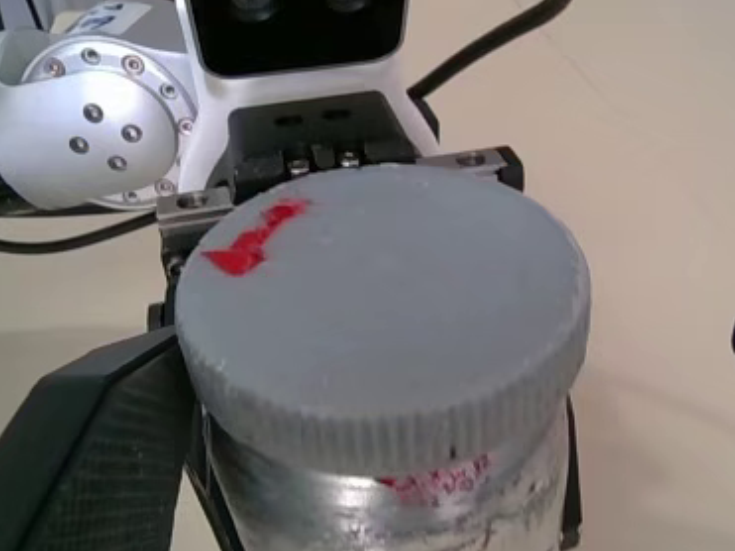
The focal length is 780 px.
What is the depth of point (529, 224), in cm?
9.7
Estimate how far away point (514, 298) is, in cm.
8.7
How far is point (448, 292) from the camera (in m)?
0.09
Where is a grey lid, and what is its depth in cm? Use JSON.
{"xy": [381, 322], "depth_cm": 8.5}
